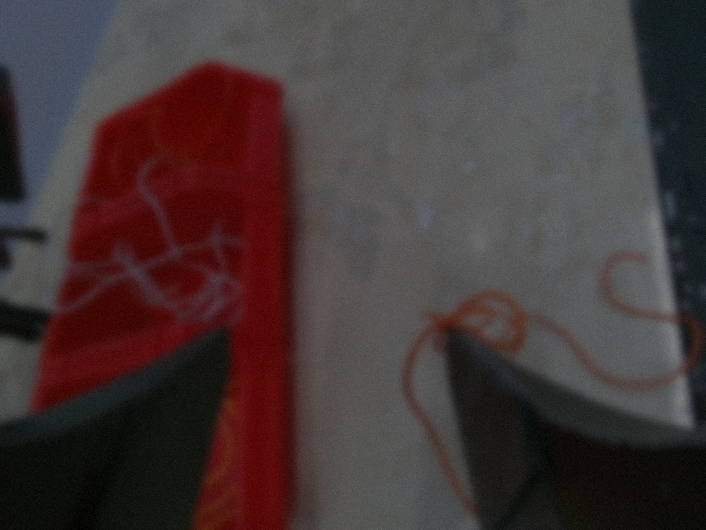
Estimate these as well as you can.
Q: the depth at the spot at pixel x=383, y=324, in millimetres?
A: Estimated at 290 millimetres.
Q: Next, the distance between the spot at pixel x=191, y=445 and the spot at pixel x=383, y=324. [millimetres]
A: Estimated: 187 millimetres.
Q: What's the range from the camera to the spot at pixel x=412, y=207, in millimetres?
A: About 313 millimetres.
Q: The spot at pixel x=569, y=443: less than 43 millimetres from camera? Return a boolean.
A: False
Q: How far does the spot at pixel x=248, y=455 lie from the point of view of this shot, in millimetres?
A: 250 millimetres, roughly.
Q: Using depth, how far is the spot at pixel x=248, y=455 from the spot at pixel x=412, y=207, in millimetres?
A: Roughly 195 millimetres.
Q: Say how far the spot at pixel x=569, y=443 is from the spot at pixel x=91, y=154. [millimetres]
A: It's about 447 millimetres.
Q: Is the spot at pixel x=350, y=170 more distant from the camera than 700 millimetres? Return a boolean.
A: False
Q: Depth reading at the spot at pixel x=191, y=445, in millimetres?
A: Roughly 113 millimetres.
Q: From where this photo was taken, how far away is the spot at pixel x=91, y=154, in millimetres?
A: Close to 389 millimetres.
